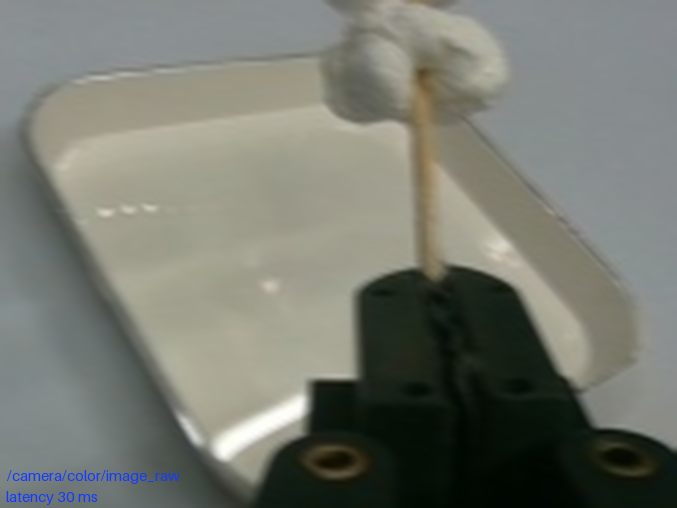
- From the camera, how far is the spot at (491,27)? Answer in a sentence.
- It's about 387mm away.
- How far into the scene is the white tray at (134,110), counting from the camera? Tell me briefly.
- 249mm.
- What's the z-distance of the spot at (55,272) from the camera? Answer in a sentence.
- It's 208mm away.
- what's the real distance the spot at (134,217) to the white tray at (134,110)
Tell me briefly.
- About 41mm, straight-line.
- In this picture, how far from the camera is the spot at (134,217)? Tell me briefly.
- 227mm, roughly.
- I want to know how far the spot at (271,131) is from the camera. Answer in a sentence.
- I'd estimate 275mm.
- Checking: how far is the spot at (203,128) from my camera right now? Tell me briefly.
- Close to 264mm.
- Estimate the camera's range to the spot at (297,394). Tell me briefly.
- Close to 201mm.
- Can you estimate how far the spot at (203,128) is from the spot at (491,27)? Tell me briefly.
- Around 184mm, point to point.
